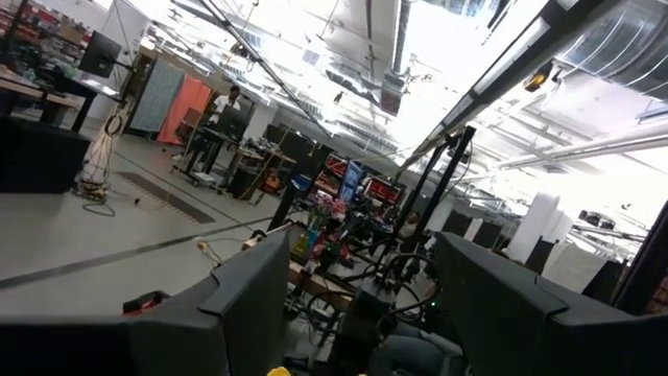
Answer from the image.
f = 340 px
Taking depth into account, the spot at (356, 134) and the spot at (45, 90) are 3.82 metres apart.
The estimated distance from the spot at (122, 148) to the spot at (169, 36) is 1.88 metres.
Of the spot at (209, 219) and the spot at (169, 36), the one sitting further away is the spot at (169, 36).
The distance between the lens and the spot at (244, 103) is 5.60 metres.
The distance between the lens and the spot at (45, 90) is 2.83 metres.
